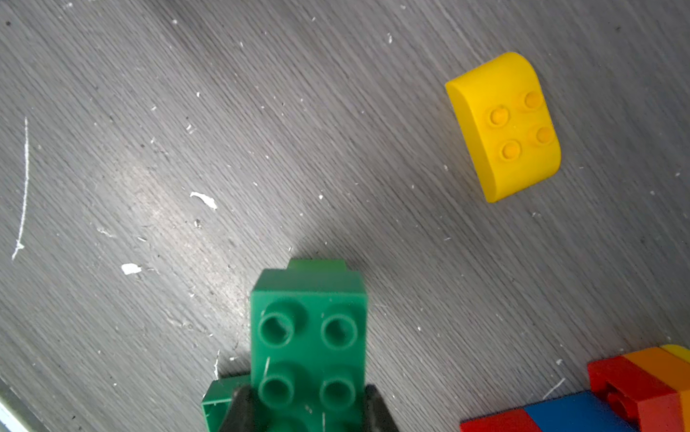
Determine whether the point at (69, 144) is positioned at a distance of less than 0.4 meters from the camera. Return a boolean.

True

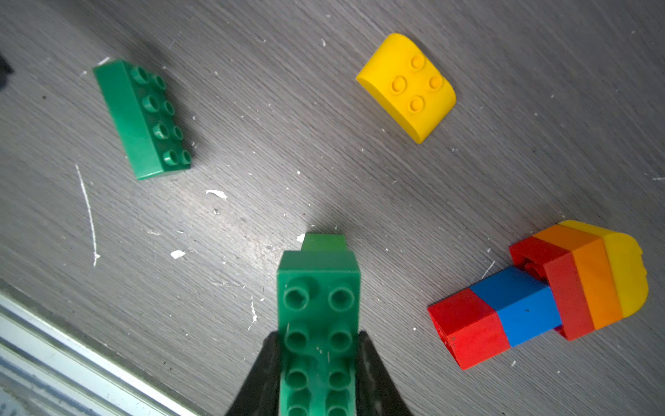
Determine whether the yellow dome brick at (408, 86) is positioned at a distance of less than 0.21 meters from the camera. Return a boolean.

True

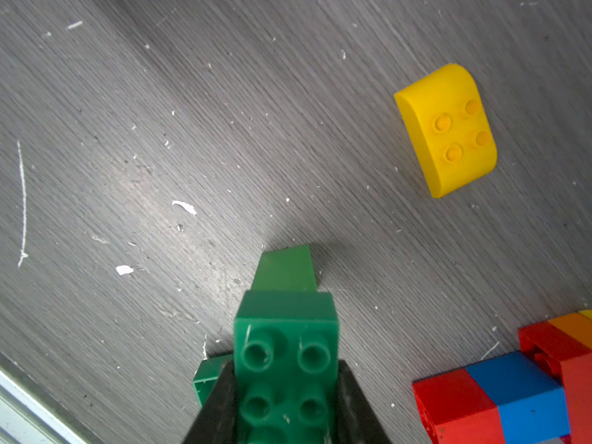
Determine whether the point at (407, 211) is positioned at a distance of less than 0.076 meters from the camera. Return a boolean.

False

